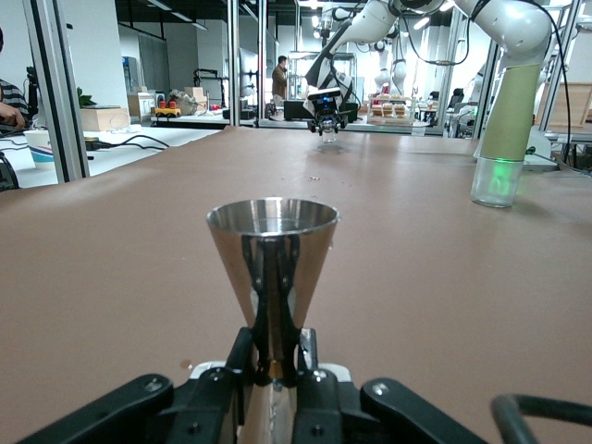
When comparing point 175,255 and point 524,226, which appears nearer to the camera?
point 175,255

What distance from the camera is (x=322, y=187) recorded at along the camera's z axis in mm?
724

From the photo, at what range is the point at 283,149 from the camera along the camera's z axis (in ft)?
3.92

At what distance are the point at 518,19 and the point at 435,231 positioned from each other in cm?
76.6

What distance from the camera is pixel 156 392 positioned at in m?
0.11

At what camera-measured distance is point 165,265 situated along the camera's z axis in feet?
1.25

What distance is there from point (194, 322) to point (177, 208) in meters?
0.31

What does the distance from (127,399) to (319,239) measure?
7.4cm

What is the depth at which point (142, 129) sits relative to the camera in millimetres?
1658

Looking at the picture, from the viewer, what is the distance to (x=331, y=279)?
36.7 cm

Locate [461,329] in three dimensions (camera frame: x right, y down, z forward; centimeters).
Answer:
(13.4, 8.6, 29.5)

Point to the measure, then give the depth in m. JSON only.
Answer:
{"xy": [273, 249], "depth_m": 0.113}

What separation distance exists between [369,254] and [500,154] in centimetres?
35.3

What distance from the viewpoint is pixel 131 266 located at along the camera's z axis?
0.38 meters

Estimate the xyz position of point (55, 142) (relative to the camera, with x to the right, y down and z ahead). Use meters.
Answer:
(-0.422, -0.144, 0.615)

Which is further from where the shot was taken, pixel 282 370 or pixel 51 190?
pixel 51 190

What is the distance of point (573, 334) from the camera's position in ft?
0.97

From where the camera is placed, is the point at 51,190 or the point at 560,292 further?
the point at 51,190
